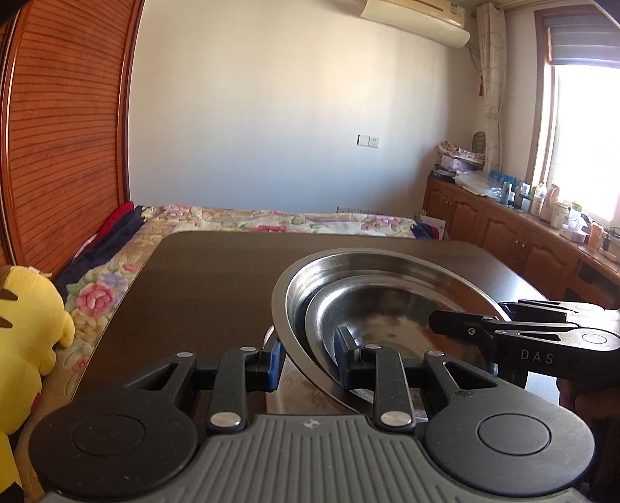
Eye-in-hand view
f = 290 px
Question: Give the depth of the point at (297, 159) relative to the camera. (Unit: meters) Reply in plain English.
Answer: The depth of the point at (297, 159) is 2.04 m.

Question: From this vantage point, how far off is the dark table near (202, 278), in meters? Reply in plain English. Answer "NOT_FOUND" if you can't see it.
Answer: In camera coordinates, the dark table near (202, 278) has a depth of 0.37 m.

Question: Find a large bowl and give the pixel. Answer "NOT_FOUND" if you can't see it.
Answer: (371, 267)

